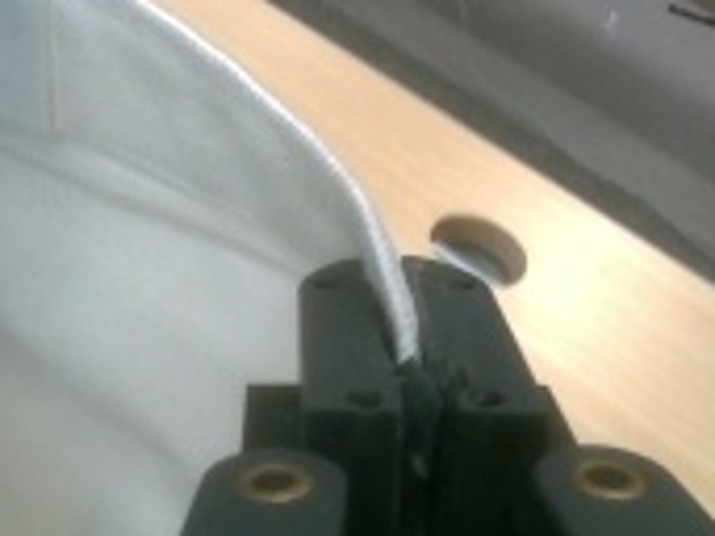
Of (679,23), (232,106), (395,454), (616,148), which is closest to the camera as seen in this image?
(395,454)

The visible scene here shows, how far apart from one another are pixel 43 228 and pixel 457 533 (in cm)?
12.1

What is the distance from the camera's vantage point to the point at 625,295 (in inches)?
18.00

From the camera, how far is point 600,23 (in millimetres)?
2217

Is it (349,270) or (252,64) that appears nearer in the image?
(349,270)

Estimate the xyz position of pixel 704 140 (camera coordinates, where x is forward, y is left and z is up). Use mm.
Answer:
(1971, -730, 270)

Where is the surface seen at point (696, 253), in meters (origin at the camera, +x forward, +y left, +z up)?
(1.678, -0.606, 0.026)

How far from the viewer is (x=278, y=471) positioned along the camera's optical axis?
0.071 metres

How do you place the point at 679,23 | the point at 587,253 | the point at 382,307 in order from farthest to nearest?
the point at 679,23, the point at 587,253, the point at 382,307

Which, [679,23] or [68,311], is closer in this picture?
[68,311]

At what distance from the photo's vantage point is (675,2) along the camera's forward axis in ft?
7.910

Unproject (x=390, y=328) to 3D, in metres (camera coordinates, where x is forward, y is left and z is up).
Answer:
(0.095, -0.003, -0.006)

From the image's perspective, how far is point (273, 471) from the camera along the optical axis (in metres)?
0.071

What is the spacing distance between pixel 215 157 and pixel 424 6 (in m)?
1.983

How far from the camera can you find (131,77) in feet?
0.499

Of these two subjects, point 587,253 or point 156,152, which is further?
point 587,253

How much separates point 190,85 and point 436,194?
333 mm

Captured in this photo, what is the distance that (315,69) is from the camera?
0.519 meters

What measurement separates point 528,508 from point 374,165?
0.410m

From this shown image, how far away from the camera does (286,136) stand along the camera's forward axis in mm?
131

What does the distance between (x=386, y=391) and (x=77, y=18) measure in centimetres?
10.1

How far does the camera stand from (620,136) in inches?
74.33

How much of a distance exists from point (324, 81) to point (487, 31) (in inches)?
63.33
